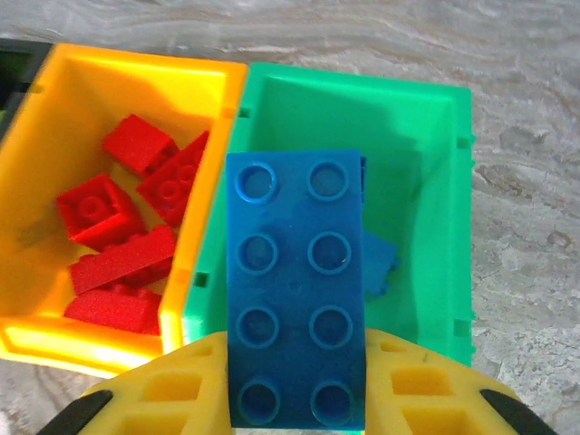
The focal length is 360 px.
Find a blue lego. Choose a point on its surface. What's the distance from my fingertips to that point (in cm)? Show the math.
Where the fingertips would meet: at (295, 351), depth ≈ 9.3 cm
Blue lego: at (296, 360), depth ≈ 7.8 cm
Ahead = object depth - fingertip depth = 7.8 - 9.3 = -1.5 cm
Right of the fingertips ≈ 0.0 cm
Down from the fingertips ≈ -0.4 cm
Straight-line distance = √(ahead² + right² + down²) = √((-1.5)² + 0.0² + (-0.4)²) = 1.6 cm
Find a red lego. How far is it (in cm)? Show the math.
Position in the image: (100, 213)
Edges: (87, 182), (111, 243)
Span in pixels = √((111 - 87)² + (243 - 182)²) = 66 px
Physical span ≈ 4.1 cm
Depth = focal length × physical span / span in pixels = 360 × 4.1 / 66 = 22.4 cm
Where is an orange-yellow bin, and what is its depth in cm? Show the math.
Position in the image: (85, 88)
Edges: (62, 367), (137, 54)
Span in pixels = √((137 - 62)² + (367 - 54)²) = 322 px
Physical span ≈ 18.2 cm
Depth = focal length × physical span / span in pixels = 360 × 18.2 / 322 = 20.3 cm
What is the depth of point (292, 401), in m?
0.077
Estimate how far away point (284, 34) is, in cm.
30.7
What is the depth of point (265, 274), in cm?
8.0
